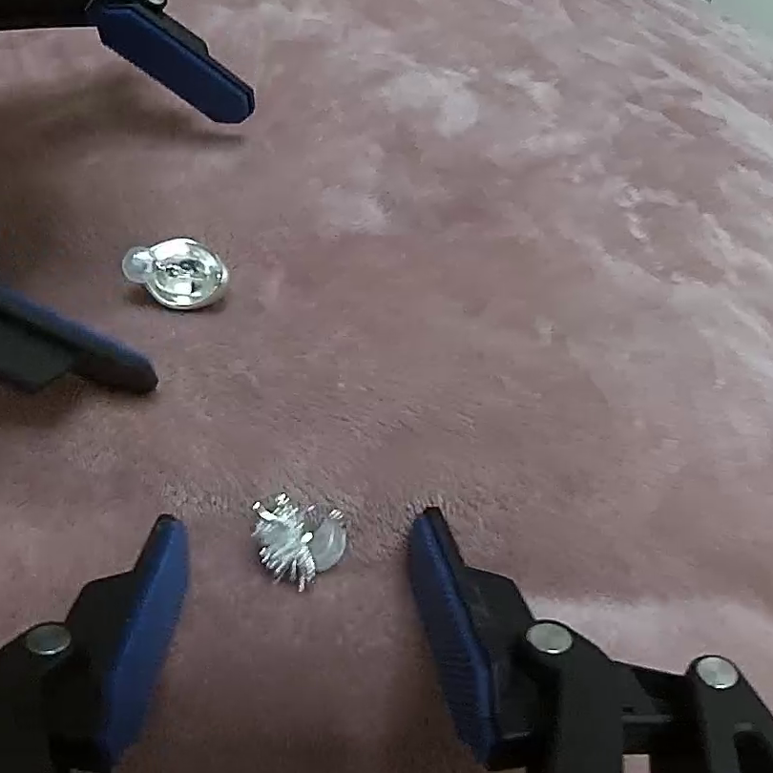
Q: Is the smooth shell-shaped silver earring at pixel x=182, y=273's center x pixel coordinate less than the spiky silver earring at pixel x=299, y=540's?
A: Yes
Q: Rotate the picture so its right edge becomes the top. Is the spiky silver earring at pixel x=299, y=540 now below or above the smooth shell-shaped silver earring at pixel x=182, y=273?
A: Above
